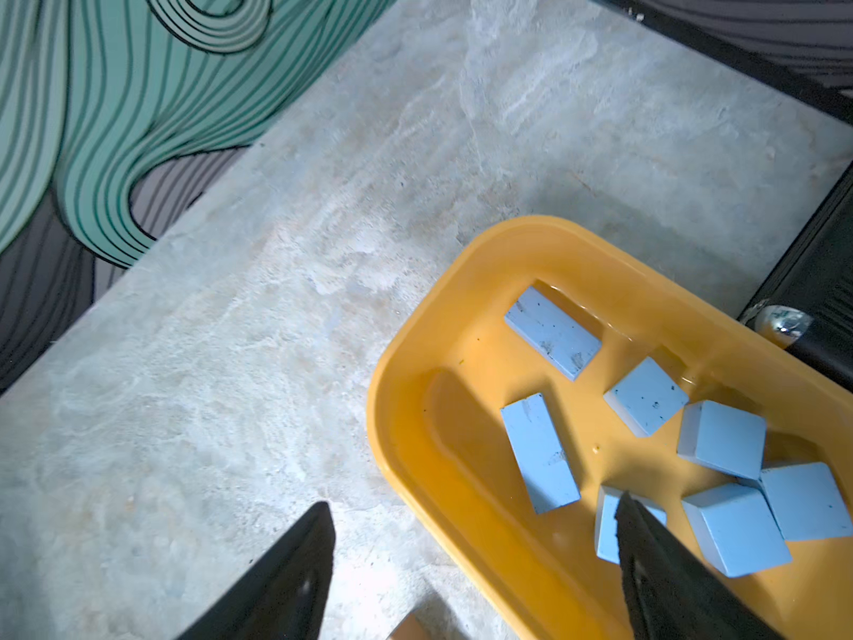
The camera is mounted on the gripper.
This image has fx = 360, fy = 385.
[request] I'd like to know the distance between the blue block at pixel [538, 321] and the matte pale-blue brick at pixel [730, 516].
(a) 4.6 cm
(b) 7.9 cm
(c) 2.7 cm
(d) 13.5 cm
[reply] d
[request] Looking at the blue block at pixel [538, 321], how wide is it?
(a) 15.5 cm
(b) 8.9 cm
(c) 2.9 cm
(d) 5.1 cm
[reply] c
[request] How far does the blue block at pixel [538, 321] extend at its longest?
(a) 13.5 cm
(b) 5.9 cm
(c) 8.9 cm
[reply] b
